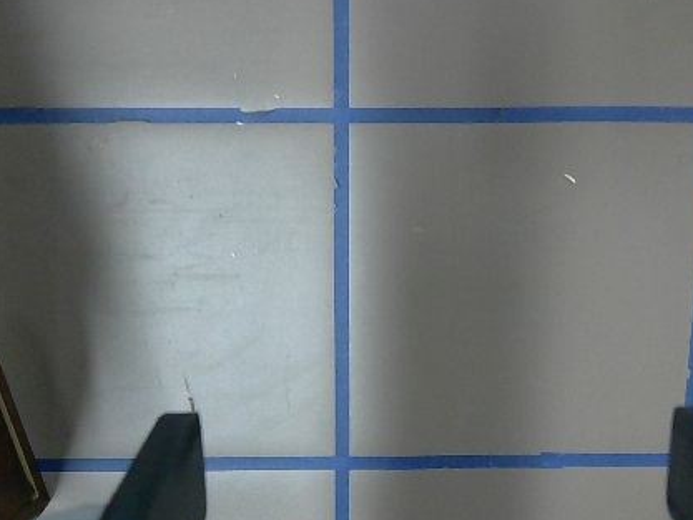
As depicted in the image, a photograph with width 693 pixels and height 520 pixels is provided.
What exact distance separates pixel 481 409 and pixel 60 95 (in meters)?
0.34

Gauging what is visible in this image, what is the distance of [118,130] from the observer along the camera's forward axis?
0.49m

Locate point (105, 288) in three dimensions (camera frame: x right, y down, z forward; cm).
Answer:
(-15.6, 1.8, 51.3)

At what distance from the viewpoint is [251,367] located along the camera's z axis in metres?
0.52

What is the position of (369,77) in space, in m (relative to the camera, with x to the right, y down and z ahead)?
(0.014, -0.113, 0.478)

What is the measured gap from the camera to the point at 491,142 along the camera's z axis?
0.48 m

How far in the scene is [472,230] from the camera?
0.50 metres

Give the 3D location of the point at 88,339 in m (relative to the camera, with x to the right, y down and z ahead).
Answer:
(-0.169, 0.052, 0.521)

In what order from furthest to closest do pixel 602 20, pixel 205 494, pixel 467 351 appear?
pixel 467 351
pixel 602 20
pixel 205 494

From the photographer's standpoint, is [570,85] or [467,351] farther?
[467,351]

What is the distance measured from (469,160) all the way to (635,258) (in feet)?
0.42

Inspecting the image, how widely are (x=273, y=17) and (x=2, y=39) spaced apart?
16.6 cm

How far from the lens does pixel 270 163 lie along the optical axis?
1.612 ft

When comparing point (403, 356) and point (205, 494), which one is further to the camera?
point (403, 356)

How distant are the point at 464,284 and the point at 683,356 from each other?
0.517ft

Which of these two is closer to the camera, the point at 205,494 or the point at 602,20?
the point at 205,494

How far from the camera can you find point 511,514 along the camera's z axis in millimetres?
541

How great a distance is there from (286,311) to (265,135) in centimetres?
11.5

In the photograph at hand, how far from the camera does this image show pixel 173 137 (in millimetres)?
490

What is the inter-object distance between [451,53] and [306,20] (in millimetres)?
91

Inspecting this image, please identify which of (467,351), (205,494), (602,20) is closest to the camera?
(205,494)

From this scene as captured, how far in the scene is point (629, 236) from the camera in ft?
1.63

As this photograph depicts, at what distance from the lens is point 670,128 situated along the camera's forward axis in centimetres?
48.1
